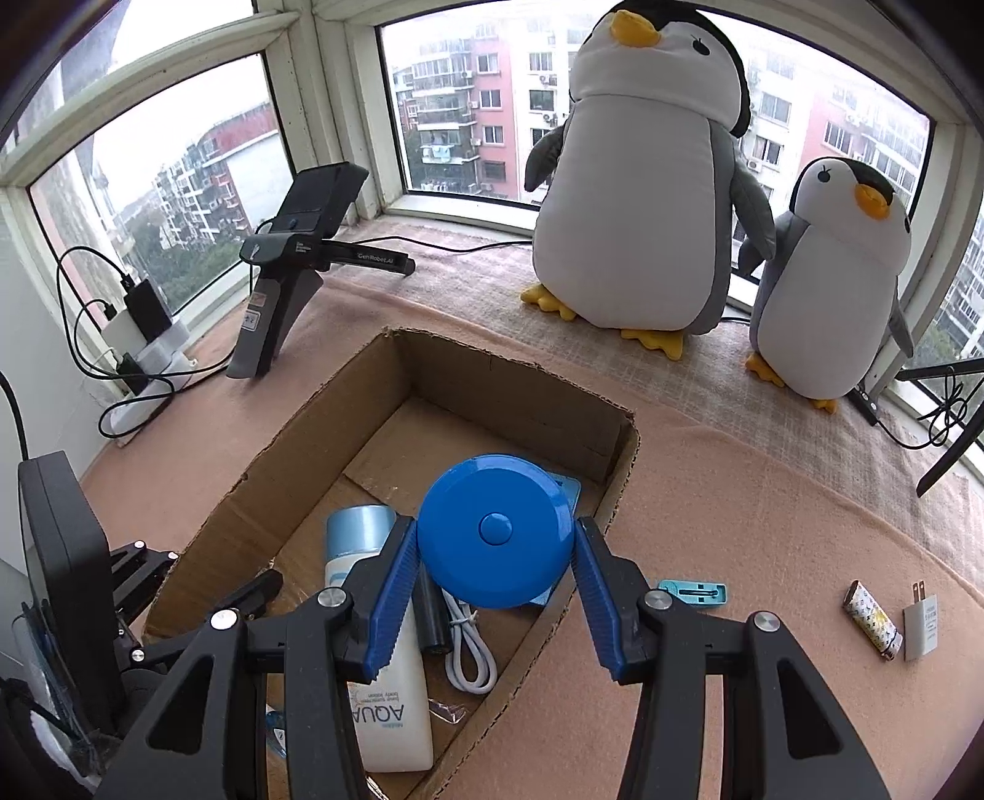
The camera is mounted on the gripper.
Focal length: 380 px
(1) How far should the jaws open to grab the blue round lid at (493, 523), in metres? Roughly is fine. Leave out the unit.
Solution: 0.05
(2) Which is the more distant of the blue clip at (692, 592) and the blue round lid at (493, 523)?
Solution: blue clip
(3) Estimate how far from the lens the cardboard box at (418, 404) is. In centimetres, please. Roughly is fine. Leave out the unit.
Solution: 27
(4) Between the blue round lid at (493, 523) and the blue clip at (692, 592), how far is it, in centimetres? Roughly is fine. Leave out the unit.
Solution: 13
